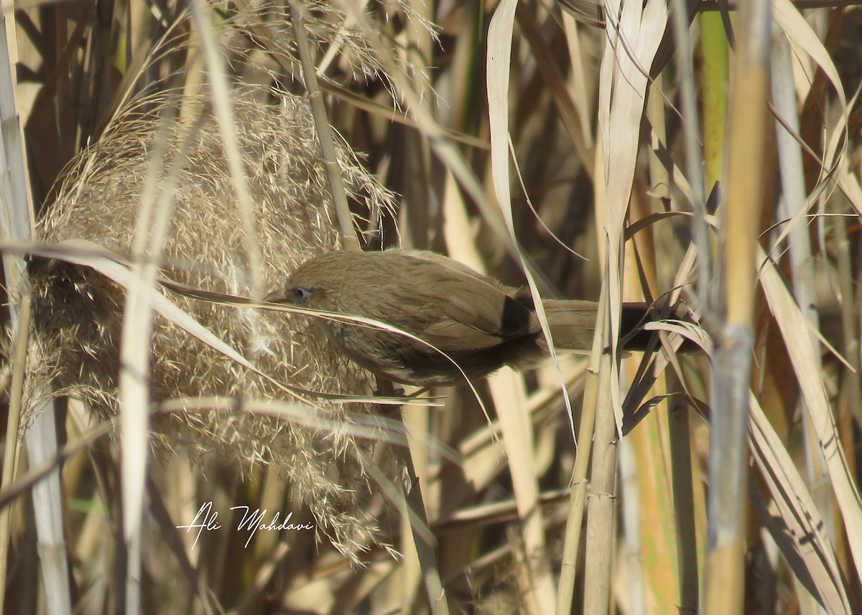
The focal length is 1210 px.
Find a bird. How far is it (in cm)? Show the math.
Location: (436, 314)
Edges: (271, 293), (643, 342)
Apparent span = √((643 − 271)² + (342 − 293)²) = 375 px
Physical span ≈ 12.0 cm
Depth = focal length × physical span ÷ apparent span = 1210 × 12.0 ÷ 375 = 38.7 cm
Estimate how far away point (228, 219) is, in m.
0.34
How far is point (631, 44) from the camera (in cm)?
29.0
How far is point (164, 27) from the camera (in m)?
0.38
